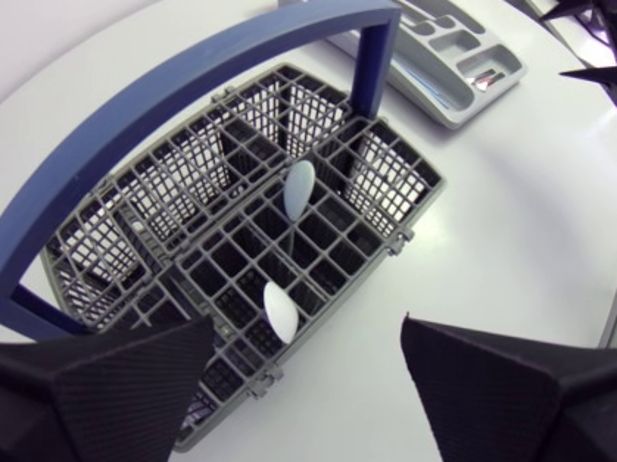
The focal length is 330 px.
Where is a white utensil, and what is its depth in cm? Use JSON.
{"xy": [280, 306], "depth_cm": 13.2}
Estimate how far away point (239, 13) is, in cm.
44.0
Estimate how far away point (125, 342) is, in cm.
6.1
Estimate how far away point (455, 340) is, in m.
0.076
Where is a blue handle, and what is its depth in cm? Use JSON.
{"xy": [293, 27], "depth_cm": 9.5}
